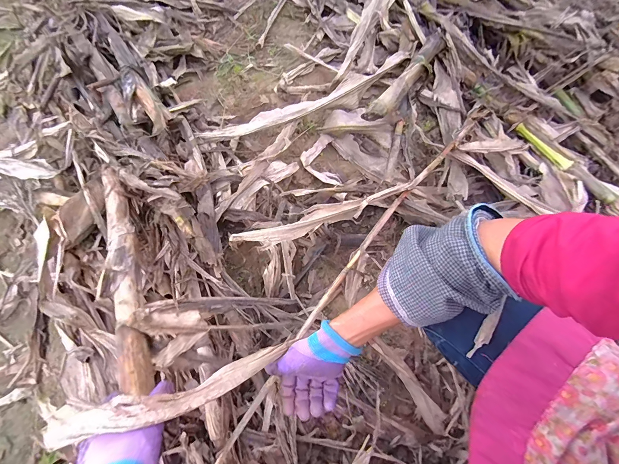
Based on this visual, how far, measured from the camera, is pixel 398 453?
1.746ft

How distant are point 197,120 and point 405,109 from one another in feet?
1.769

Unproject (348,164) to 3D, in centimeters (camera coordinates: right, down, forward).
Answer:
(10.6, -18.7, 82.5)

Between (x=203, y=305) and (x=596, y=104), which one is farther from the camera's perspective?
(x=596, y=104)

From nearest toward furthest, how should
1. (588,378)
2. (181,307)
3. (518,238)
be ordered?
(518,238)
(588,378)
(181,307)

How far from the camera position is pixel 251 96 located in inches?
35.91

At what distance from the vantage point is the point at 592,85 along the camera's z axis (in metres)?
0.841

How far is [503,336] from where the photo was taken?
345 millimetres

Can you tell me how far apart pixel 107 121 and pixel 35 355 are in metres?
0.572

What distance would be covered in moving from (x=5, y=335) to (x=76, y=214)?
1.468 feet

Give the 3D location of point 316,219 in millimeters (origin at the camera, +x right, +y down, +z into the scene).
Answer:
(12, -22, 518)

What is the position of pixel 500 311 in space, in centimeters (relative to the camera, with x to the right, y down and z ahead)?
(21.8, 9.1, 34.2)

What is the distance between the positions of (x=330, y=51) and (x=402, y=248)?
92.1cm

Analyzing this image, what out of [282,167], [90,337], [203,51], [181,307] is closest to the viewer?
[181,307]

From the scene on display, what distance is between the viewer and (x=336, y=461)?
0.526 meters

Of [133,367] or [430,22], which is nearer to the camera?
[133,367]

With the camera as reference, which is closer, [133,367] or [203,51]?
[133,367]

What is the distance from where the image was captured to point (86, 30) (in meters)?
0.808

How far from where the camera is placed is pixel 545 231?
0.244 meters

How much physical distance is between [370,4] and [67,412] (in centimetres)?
109.1

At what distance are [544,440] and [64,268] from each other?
2.595 feet

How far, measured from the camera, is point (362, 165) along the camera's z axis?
2.587 feet

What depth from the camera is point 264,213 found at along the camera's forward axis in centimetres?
72.5
